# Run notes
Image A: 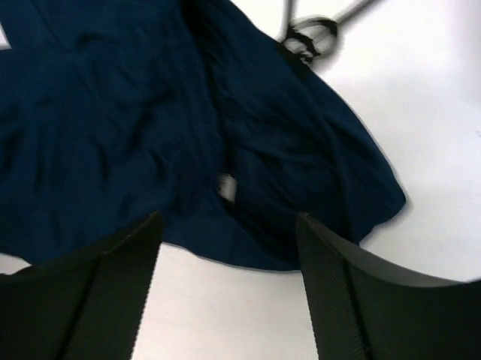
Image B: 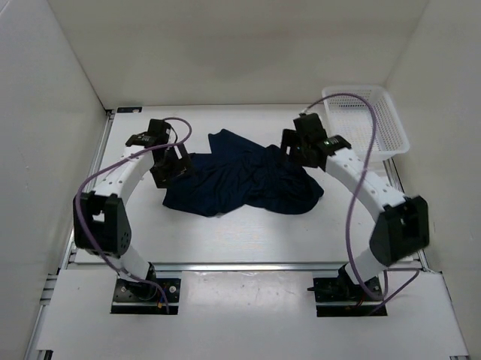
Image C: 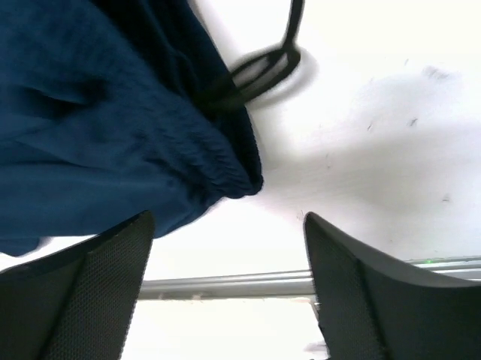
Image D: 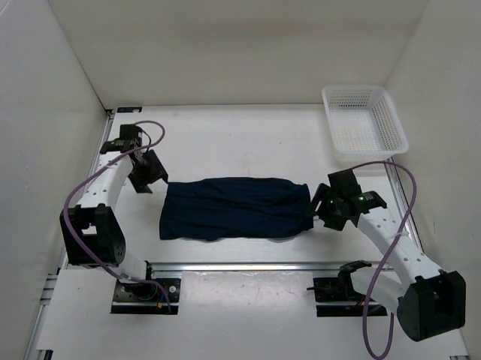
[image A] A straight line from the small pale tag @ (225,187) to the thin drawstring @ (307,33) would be 0.16 m long.
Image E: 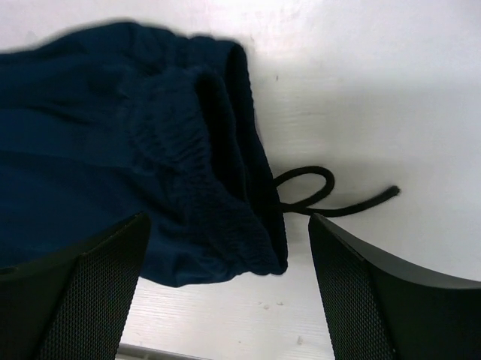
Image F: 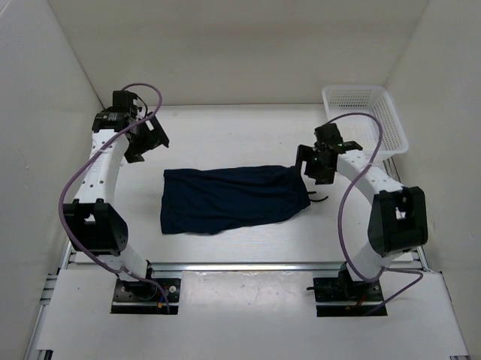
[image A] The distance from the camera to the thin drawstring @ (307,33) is 0.25 m.
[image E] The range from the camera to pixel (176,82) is 0.17 m.
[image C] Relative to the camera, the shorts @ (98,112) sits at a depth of 0.19 m.
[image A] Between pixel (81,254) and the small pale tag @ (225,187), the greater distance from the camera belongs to the small pale tag @ (225,187).
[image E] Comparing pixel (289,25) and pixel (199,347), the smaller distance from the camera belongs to pixel (289,25).
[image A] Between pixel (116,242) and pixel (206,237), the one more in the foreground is pixel (116,242).
